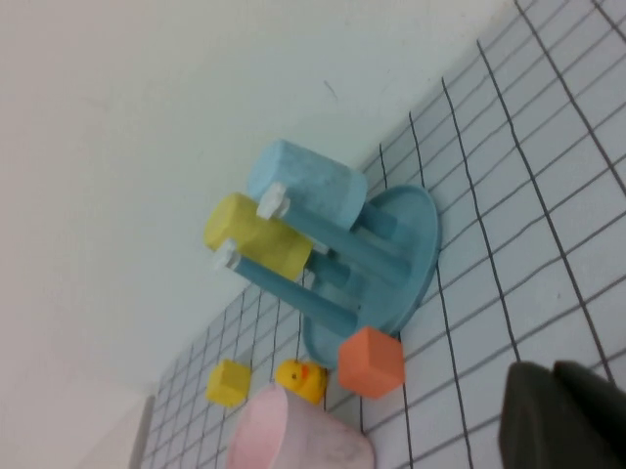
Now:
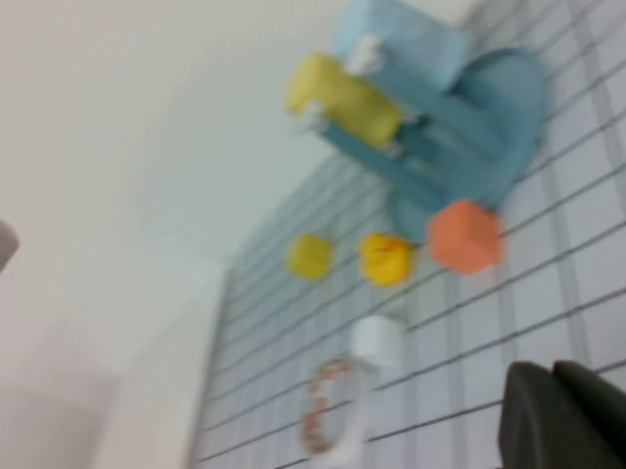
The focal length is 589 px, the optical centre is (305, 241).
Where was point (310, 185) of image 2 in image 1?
[231, 310]
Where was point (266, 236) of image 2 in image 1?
[187, 363]
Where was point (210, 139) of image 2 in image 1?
[132, 267]
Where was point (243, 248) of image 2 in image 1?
[162, 376]
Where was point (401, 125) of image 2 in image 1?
[313, 254]
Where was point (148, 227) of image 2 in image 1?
[62, 357]
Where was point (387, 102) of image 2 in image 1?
[299, 234]
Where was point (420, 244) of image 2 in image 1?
[332, 370]
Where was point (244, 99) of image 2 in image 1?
[166, 229]
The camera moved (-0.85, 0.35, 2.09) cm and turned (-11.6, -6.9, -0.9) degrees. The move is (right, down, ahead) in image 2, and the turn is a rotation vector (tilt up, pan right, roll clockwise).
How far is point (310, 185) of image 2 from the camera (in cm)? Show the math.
Match in image 1: (231, 310)
Lens distortion: small
Without the rotation = (231, 310) rotated by (11.6, 6.9, 0.9) degrees = (303, 190)
Disparity in x = 303 - 310 = -7 px, too small to triangulate
Depth by eye ≈ 66.5 cm
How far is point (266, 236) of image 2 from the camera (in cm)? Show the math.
Match in image 1: (187, 363)
Lens distortion: small
Without the rotation = (187, 363) rotated by (11.6, 6.9, 0.9) degrees = (260, 240)
Disparity in x = 260 - 266 = -6 px, too small to triangulate
Depth by eye ≈ 72.3 cm
